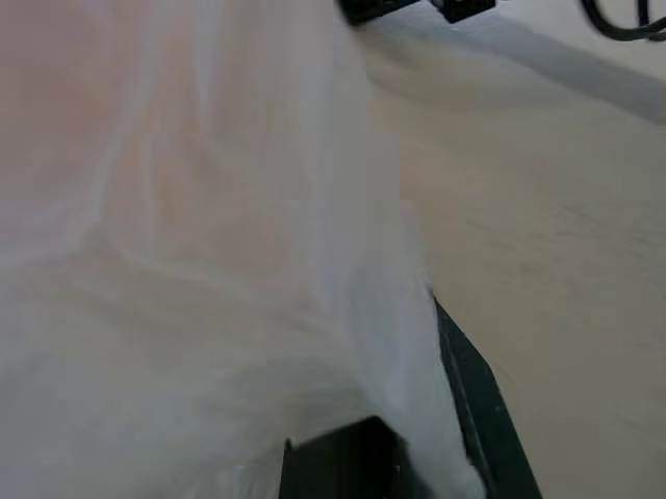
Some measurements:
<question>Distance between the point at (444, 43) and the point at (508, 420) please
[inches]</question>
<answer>Straight line: 8.1 inches.</answer>
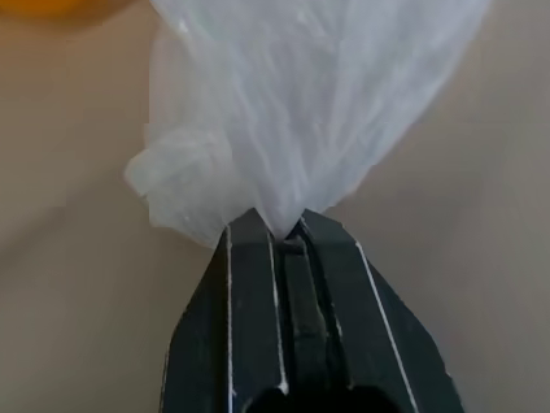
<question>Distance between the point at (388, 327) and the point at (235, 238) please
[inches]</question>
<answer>Straight line: 1.0 inches.</answer>
